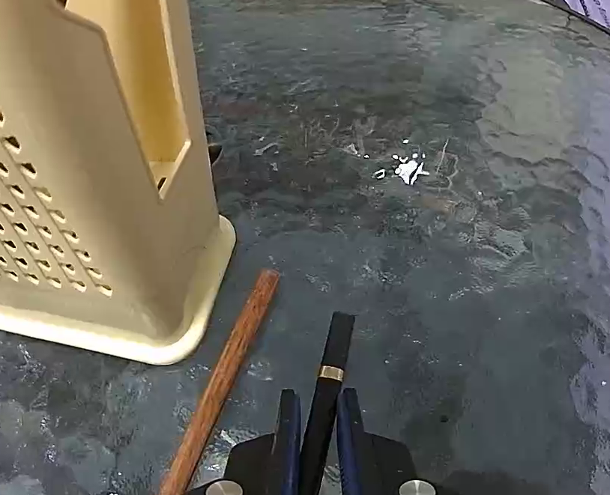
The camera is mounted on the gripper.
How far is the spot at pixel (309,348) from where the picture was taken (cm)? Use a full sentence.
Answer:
From the viewpoint of this photo, the spot at pixel (309,348) is 14.4 cm away.
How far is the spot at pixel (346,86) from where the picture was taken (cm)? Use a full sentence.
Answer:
From the viewpoint of this photo, the spot at pixel (346,86) is 24.7 cm away.
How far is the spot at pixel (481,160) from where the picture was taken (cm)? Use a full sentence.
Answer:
From the viewpoint of this photo, the spot at pixel (481,160) is 20.2 cm away.
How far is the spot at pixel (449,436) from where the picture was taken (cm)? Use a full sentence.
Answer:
From the viewpoint of this photo, the spot at pixel (449,436) is 12.3 cm away.
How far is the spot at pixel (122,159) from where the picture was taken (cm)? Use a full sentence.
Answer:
From the viewpoint of this photo, the spot at pixel (122,159) is 9.2 cm away.
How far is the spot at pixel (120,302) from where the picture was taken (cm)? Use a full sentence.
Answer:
From the viewpoint of this photo, the spot at pixel (120,302) is 12.0 cm away.
